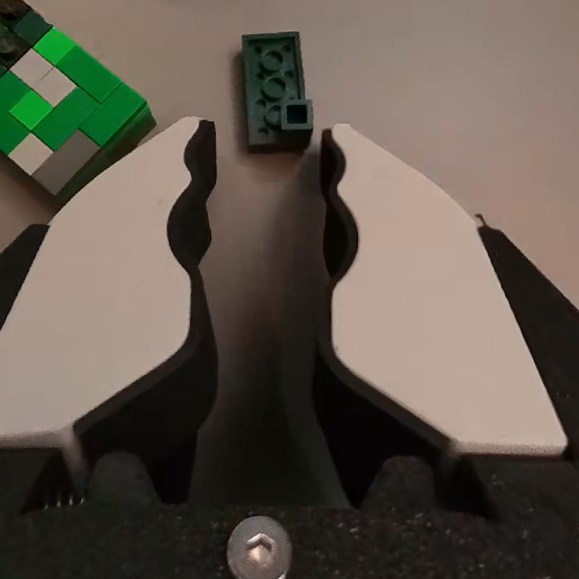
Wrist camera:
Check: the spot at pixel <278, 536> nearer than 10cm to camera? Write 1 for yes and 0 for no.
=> 1
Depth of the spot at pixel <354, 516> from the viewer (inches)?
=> 2.3in
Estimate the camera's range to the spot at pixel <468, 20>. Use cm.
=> 15.2cm
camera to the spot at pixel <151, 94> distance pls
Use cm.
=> 14.5cm
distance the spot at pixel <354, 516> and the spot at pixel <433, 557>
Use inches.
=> 0.3in
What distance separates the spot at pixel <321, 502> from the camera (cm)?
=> 14.2cm
